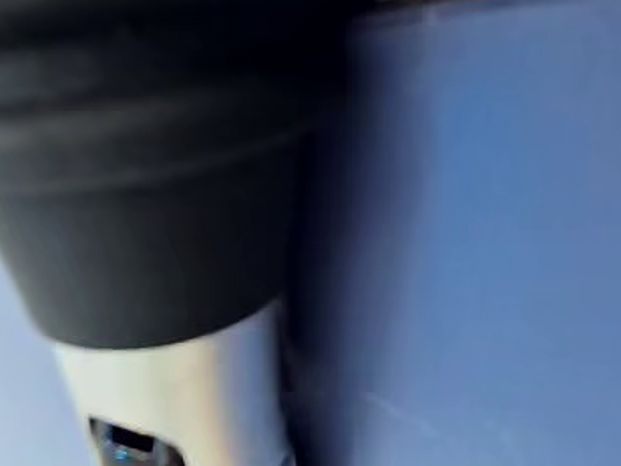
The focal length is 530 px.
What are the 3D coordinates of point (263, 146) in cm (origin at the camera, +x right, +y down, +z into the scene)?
(-0.6, -1.1, 6.8)

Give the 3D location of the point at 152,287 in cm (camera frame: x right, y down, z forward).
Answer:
(-2.1, 0.7, 7.4)

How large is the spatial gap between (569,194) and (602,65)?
0.72 inches

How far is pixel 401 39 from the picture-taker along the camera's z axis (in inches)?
2.90

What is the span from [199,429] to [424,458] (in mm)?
43

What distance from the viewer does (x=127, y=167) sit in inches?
2.54

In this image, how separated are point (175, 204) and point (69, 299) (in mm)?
22

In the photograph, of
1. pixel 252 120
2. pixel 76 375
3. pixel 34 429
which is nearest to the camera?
pixel 252 120

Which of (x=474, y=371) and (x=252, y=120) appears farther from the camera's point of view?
(x=474, y=371)

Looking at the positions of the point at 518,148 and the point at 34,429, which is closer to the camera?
the point at 518,148

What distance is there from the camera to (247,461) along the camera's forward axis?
0.091 metres

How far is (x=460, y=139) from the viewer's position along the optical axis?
7.5 centimetres

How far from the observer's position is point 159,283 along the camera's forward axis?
73mm

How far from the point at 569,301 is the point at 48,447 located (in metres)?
0.139

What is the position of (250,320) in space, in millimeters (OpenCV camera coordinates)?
(-9, 13, 79)

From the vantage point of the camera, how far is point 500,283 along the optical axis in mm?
81

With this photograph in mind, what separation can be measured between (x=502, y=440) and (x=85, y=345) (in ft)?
0.230

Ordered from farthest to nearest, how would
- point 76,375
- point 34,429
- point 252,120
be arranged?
point 34,429, point 76,375, point 252,120

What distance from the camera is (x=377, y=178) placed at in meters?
0.075

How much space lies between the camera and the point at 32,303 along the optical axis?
3.18 inches

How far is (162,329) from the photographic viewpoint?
0.254 feet

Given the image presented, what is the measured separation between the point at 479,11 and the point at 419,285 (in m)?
0.042
